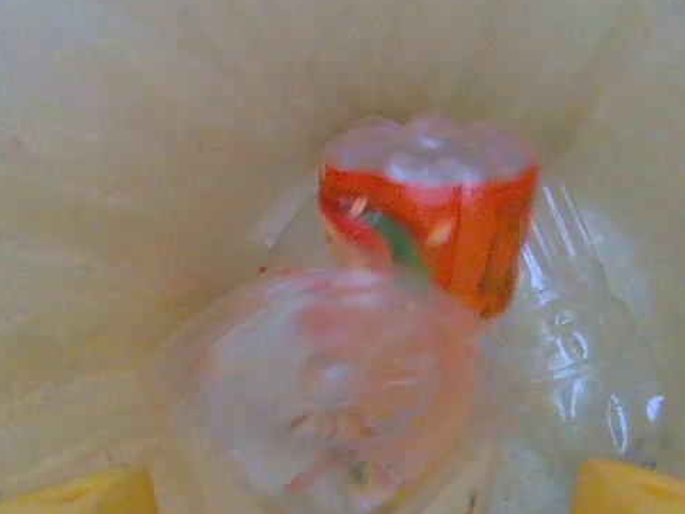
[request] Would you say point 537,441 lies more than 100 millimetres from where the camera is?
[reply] yes
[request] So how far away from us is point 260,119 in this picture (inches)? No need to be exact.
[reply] Close to 7 inches.
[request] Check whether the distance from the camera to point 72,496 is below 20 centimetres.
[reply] yes
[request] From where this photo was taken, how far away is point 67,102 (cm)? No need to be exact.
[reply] It's 13 centimetres away.
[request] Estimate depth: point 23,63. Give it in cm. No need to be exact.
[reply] Point 23,63 sits about 11 centimetres away.
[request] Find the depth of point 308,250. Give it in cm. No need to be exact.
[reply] 25 centimetres from the camera.
